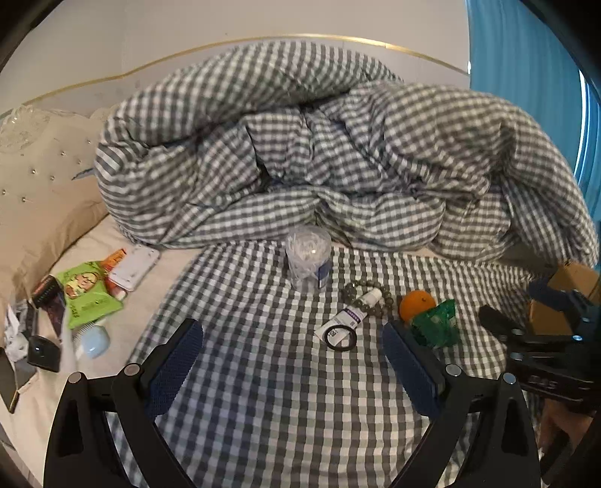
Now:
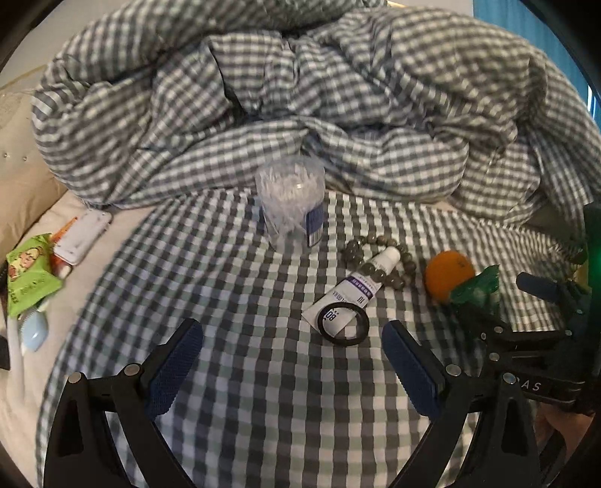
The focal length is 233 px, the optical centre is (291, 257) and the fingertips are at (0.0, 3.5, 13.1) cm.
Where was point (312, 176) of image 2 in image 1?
[323, 240]
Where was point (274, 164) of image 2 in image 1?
[296, 229]
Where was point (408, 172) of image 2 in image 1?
[394, 229]
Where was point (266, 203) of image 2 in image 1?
[291, 259]
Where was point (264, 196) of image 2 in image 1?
[290, 254]
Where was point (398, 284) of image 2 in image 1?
[378, 313]
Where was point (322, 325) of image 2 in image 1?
[326, 339]
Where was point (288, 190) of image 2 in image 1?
[306, 250]
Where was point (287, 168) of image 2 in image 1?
[306, 236]
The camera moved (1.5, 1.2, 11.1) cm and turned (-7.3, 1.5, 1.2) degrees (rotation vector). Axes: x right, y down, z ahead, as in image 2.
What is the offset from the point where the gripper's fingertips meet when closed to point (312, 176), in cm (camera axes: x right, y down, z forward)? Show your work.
In image 1: (323, 240)
Lens distortion: too large to triangulate
Estimated depth ≈ 20.6 cm
Right of the camera ≈ 1.9 cm
Down from the camera ≈ -7.5 cm
From the fingertips = (right, down, depth) − fingertips = (1.9, -7.5, 20.6) − (0.0, 3.5, 13.1) = (1.9, -11.0, 7.5) cm
Between the fingers? no
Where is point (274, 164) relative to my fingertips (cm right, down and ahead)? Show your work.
In image 1: (296, 229)
Lens distortion: too large to triangulate
Estimated depth ≈ 20.7 cm
Right of the camera ≈ -1.6 cm
Down from the camera ≈ -8.8 cm
From the fingertips = (right, down, depth) − fingertips = (-1.6, -8.8, 20.7) − (0.0, 3.5, 13.1) = (-1.6, -12.3, 7.6) cm
Between the fingers? no
